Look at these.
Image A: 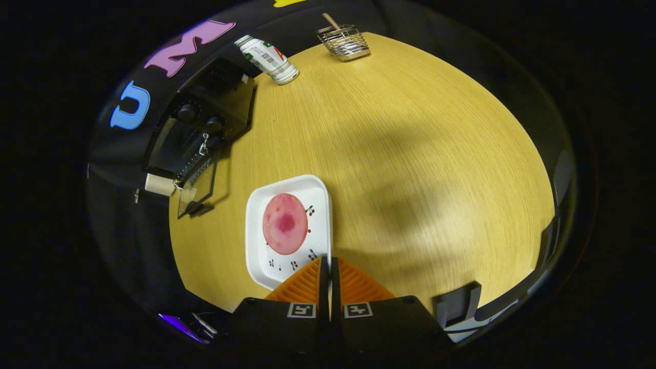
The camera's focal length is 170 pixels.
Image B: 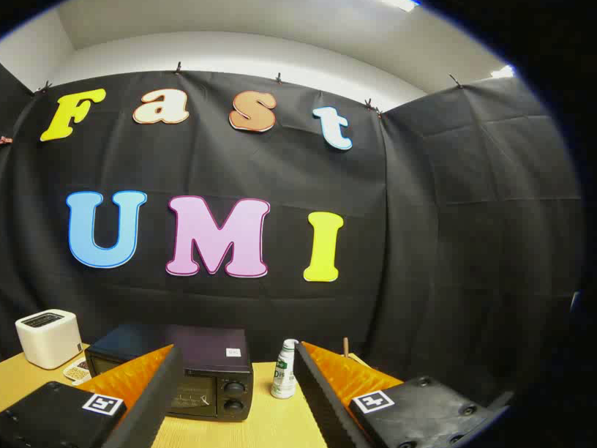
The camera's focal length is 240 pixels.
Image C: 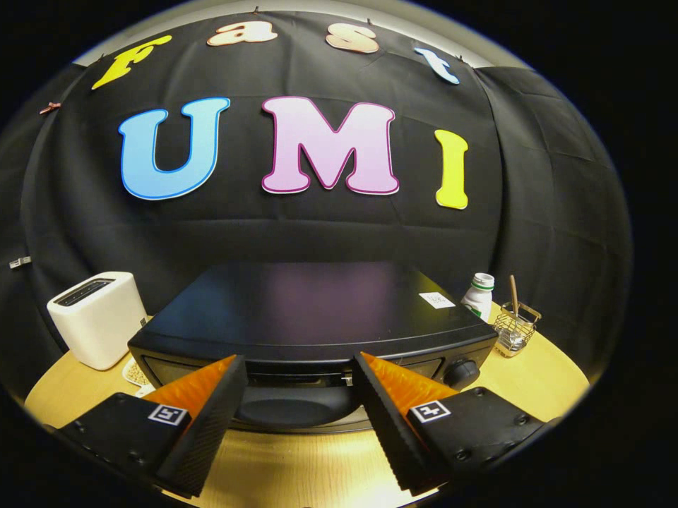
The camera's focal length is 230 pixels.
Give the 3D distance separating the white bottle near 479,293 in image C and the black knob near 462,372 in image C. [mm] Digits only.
207
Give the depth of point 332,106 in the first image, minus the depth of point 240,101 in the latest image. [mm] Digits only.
-189
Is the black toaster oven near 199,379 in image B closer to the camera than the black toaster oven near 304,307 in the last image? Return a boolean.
false
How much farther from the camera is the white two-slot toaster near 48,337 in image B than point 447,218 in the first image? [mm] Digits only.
136
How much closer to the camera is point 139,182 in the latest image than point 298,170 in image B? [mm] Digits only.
583
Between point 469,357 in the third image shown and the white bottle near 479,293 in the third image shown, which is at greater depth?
white bottle near 479,293 in the third image shown
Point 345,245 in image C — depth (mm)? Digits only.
598
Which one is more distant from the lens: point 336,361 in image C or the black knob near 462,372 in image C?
black knob near 462,372 in image C
